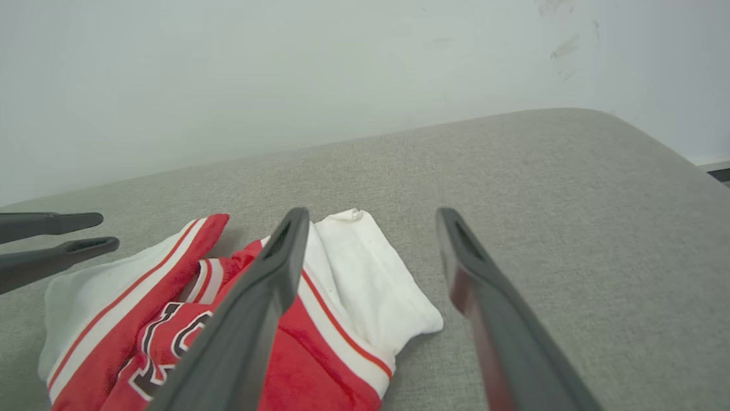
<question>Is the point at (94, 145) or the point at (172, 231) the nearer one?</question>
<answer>Going with the point at (172, 231).</answer>
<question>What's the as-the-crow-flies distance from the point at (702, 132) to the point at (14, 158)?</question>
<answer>Around 1.453 metres.</answer>
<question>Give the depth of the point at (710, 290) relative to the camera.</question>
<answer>The camera is 0.193 metres from the point at (710, 290).</answer>
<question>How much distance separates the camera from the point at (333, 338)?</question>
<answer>It's about 0.192 metres away.</answer>
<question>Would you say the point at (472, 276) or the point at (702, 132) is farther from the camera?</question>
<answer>The farther one is the point at (702, 132).</answer>
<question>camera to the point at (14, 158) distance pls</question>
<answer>The point at (14, 158) sits about 0.639 metres away.</answer>
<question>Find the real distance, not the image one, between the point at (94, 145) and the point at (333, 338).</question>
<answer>0.704 metres or so.</answer>
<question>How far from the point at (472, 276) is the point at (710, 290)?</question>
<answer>About 0.227 metres.</answer>
